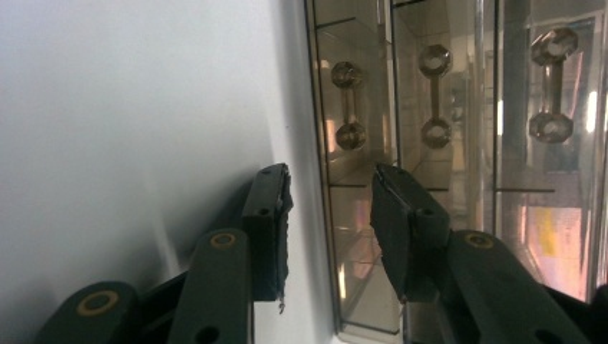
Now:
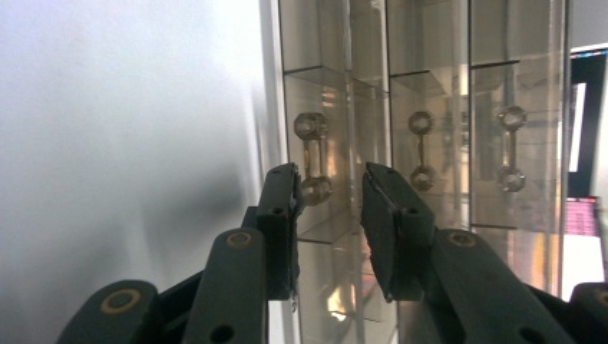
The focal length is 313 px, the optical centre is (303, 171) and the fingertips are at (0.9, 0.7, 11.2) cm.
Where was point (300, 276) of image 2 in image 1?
[289, 275]
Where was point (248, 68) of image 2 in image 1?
out of view
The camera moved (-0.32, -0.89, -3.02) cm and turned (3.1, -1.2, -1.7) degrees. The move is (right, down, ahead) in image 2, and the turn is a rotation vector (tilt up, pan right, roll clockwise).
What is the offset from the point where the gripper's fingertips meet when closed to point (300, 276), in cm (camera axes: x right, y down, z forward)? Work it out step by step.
Match in image 1: (289, 275)
Lens distortion: too large to triangulate
Estimated depth ≈ 11.7 cm
Right of the camera = (x − centre x) × depth / focal length = (300 − 303) × 11.7 / 313 = -0.1 cm
Down from the camera = (y − centre y) × depth / focal length = (276 − 171) × 11.7 / 313 = 3.9 cm
From the fingertips = (right, down, depth) − fingertips = (-0.1, 3.9, 11.7) − (0.9, 0.7, 11.2) = (-1.0, 3.2, 0.5) cm
Would closing now pinch that exact spot? no
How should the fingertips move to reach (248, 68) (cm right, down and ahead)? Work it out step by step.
Match in image 1: out of view, so can't triangulate
Estimated depth ≈ 11.9 cm
Right of the camera = (x − centre x) × depth / focal length = (248 − 303) × 11.9 / 313 = -2.1 cm
Down from the camera = (y − centre y) × depth / focal length = (68 − 171) × 11.9 / 313 = -3.9 cm
From the fingertips = (right, down, depth) − fingertips = (-2.1, -3.9, 11.9) − (0.9, 0.7, 11.2) = (-3.0, -4.6, 0.7) cm
Would closing now pinch that exact spot? no
